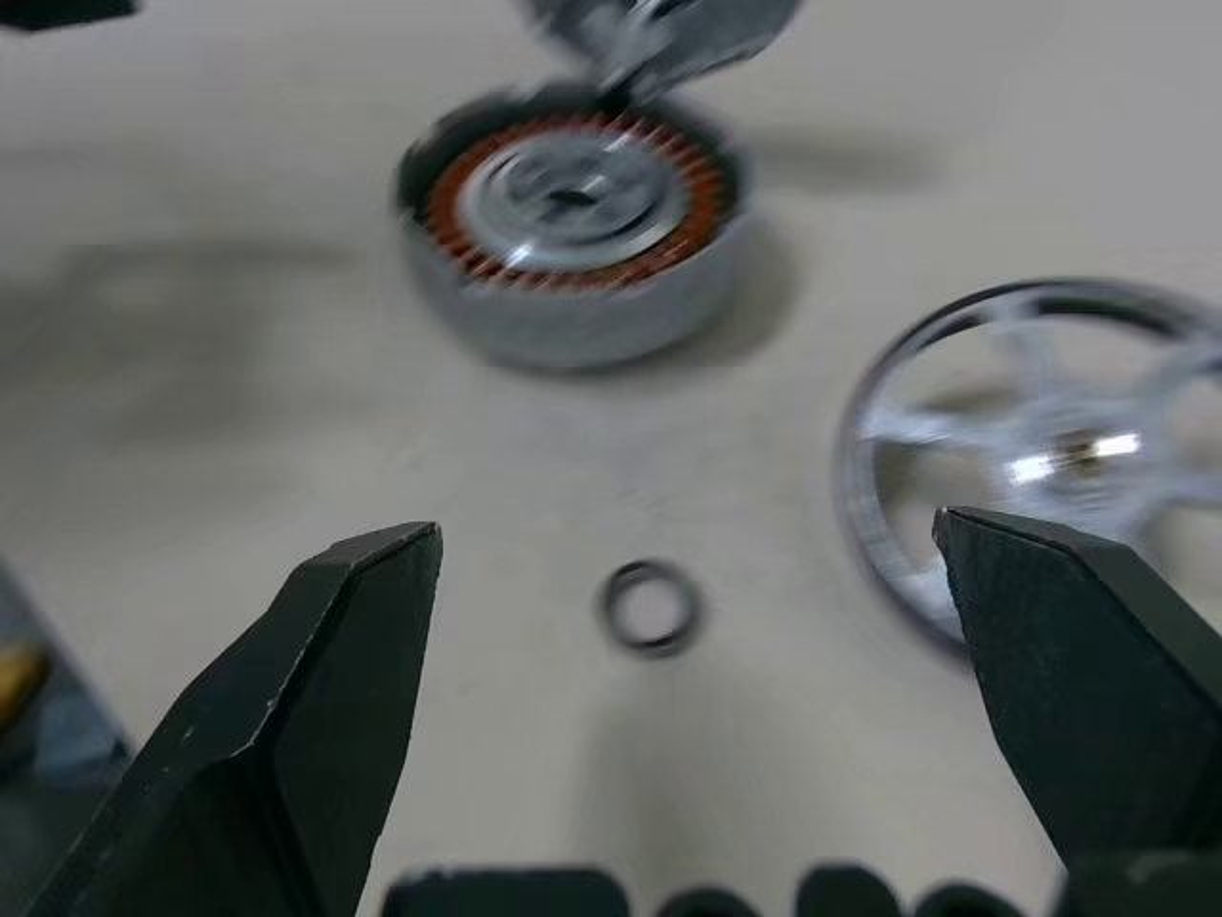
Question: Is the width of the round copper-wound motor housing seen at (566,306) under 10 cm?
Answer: Yep

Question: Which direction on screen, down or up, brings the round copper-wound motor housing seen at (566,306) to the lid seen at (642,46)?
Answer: up

